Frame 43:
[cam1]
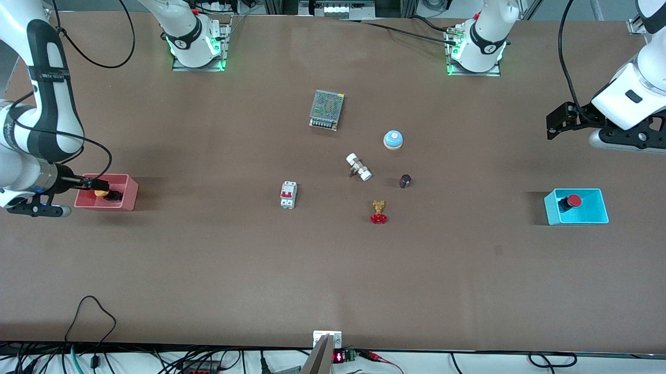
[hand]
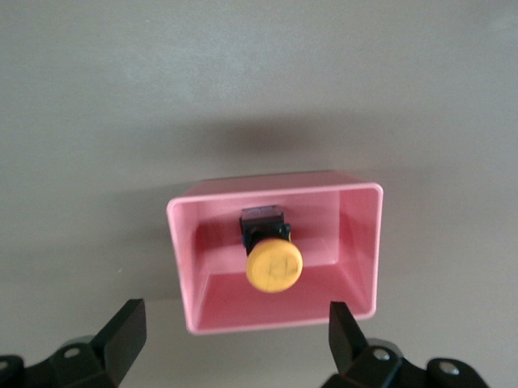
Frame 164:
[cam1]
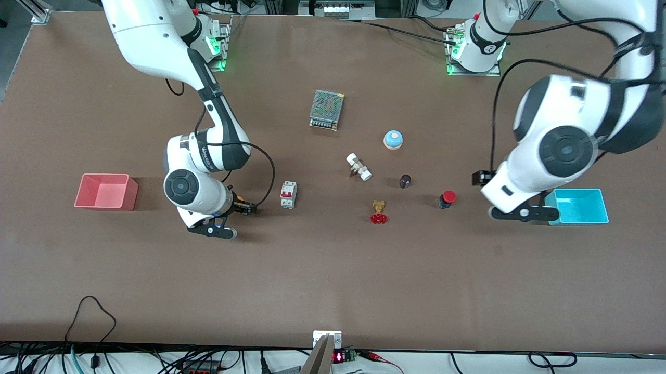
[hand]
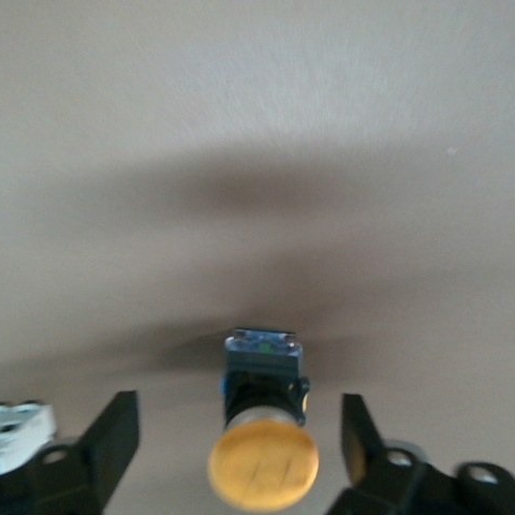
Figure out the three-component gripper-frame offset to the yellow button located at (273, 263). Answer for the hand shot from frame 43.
Right by 0.020 m, up by 0.009 m, forward by 0.045 m
